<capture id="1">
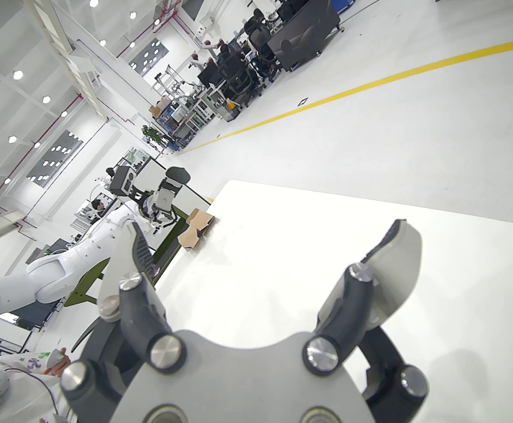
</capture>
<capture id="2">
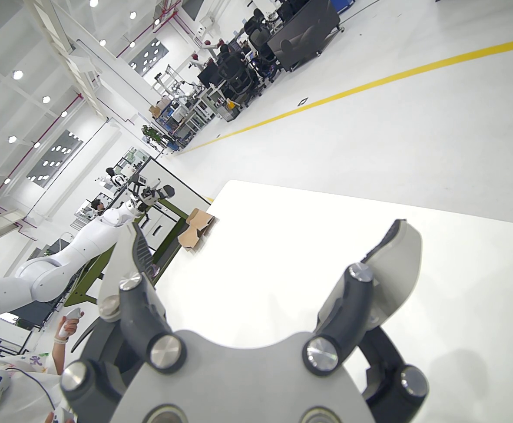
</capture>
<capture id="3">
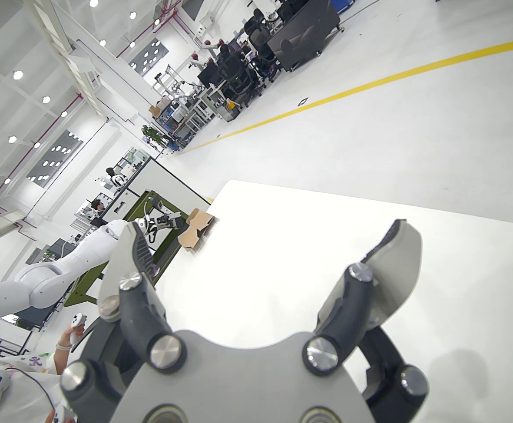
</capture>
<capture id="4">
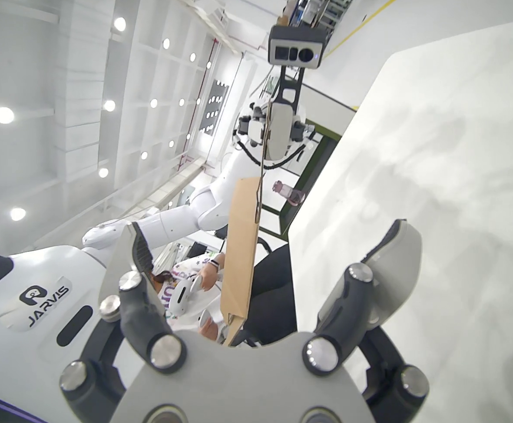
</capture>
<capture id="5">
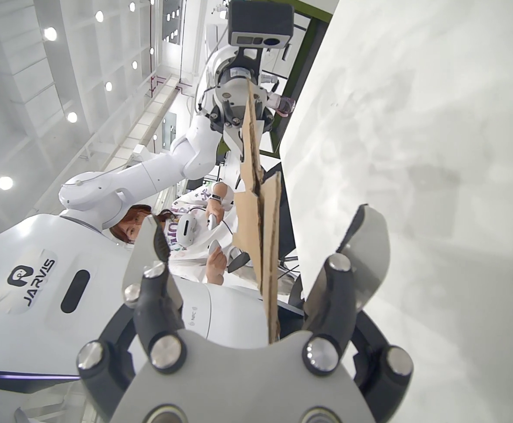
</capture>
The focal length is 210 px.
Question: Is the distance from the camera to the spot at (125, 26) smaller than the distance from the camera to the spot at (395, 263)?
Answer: No.

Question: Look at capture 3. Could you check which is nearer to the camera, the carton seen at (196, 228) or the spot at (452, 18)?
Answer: The nearer to the camera, of the carton seen at (196, 228) and the spot at (452, 18), is the carton seen at (196, 228).

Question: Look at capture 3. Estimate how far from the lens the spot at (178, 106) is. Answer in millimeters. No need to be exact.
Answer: The z-distance from the camera to the spot at (178, 106) is 5239 millimetres.

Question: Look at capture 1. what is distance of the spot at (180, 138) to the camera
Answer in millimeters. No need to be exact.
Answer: From where the picture was taken, the spot at (180, 138) is about 5515 millimetres away.

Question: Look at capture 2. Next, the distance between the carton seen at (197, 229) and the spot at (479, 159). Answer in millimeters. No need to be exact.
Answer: Measured in 3D, the distance from the carton seen at (197, 229) to the spot at (479, 159) is 1223 millimetres.

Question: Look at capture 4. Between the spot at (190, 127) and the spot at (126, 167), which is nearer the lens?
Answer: The spot at (126, 167) and the spot at (190, 127) differ in depth, and the closer of them is the spot at (126, 167).

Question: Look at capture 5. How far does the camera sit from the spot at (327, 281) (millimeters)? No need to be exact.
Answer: From the lens, the spot at (327, 281) is about 75 millimetres away.

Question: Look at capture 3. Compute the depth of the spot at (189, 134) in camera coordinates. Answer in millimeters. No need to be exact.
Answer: The distance from the camera to the spot at (189, 134) is 5576 millimetres.

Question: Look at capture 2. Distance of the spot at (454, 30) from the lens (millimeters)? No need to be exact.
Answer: The range from the camera to the spot at (454, 30) is 1345 millimetres.

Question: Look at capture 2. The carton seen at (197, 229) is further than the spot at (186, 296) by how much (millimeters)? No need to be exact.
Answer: The carton seen at (197, 229) sits deeper in the scene than the spot at (186, 296), by 149 millimetres.

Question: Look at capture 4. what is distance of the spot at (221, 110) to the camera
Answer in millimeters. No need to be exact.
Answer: Relative to the camera, the spot at (221, 110) sits at a depth of 6200 millimetres.

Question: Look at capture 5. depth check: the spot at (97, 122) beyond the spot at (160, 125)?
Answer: No.

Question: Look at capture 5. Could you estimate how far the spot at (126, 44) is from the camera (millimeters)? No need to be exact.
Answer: The distance from the camera to the spot at (126, 44) is 4528 millimetres.

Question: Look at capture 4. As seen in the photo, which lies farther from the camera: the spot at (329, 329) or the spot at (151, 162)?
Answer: In terms of distance to the camera, between the spot at (329, 329) and the spot at (151, 162) the larger belongs to the spot at (151, 162).

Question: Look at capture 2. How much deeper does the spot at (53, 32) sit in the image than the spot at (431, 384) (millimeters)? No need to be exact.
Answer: The spot at (53, 32) is farther from the camera than the spot at (431, 384) by 3224 millimetres.

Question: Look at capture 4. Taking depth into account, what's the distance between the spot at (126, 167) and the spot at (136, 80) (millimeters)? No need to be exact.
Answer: The 3D distance between the spot at (126, 167) and the spot at (136, 80) comes to 2036 millimetres.

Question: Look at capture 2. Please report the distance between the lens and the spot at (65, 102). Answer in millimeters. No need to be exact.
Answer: The spot at (65, 102) appears at a camera distance of 5158 millimetres.

